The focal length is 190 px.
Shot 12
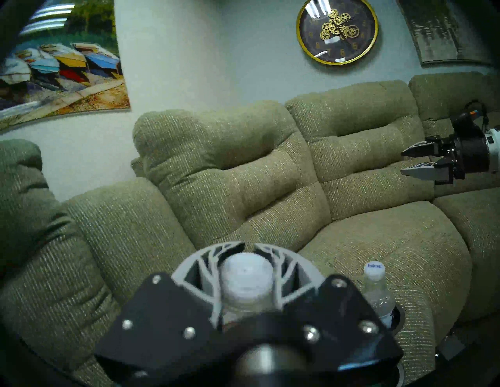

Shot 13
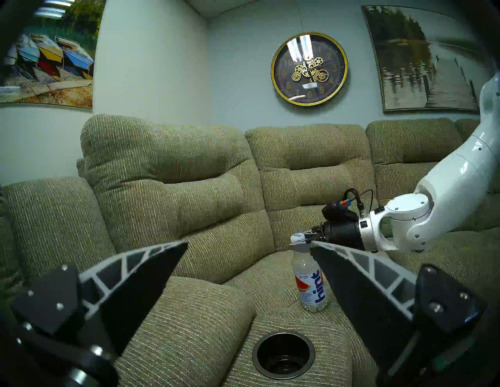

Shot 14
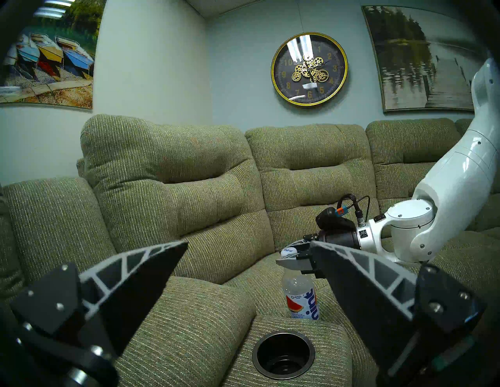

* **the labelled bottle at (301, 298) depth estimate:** 0.37 m
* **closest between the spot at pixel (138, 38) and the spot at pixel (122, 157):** the spot at pixel (122, 157)
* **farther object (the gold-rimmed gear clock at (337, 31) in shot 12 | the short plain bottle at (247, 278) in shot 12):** the gold-rimmed gear clock
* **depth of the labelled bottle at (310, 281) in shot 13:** 0.42 m
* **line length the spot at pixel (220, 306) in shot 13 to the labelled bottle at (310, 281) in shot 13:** 0.21 m
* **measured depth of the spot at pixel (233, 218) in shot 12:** 0.64 m
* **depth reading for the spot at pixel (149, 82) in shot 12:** 0.92 m
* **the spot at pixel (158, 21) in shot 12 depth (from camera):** 0.96 m
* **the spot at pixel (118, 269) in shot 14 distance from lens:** 0.07 m
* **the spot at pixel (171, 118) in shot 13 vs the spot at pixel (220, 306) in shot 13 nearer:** the spot at pixel (220, 306) in shot 13
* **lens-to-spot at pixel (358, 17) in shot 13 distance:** 1.16 m
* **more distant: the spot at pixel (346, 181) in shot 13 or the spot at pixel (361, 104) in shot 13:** the spot at pixel (361, 104) in shot 13
